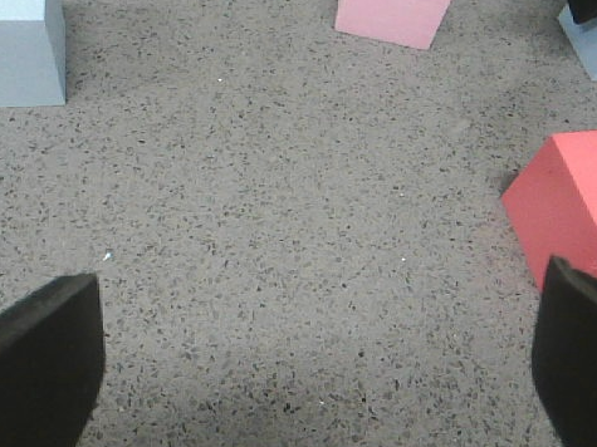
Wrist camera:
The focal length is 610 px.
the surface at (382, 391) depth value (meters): 0.28
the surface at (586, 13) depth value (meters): 0.37
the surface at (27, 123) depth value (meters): 0.32
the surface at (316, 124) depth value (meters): 0.34
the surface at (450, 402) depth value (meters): 0.28
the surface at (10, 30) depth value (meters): 0.28
